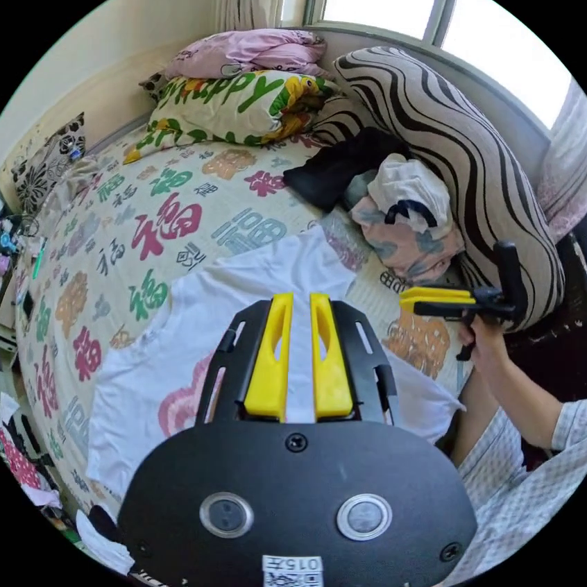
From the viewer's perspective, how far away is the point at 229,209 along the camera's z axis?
42.3cm

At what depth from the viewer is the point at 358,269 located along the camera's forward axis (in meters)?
0.388

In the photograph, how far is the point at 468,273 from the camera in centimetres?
35.5

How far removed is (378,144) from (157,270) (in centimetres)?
58.9

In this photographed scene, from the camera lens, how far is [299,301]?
0.355 meters

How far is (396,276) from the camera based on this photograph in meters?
0.391

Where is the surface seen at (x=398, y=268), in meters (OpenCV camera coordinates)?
(0.227, -0.053, 0.382)

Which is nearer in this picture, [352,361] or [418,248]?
[352,361]

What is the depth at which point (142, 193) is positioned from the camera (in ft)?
1.472

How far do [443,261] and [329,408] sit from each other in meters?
0.424

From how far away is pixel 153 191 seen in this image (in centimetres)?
45.1

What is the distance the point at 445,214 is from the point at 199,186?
59.6cm

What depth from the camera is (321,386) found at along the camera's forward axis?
6.8 centimetres

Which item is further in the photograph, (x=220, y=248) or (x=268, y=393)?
(x=220, y=248)

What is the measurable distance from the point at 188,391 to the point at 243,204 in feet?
1.351

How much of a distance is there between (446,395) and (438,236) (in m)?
0.321

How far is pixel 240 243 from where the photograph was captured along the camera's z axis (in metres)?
0.388

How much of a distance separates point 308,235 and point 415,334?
0.305m

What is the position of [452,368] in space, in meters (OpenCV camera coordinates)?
(0.335, 0.162, 0.312)

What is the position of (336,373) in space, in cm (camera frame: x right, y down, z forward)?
(1.7, 3.2, 7.2)
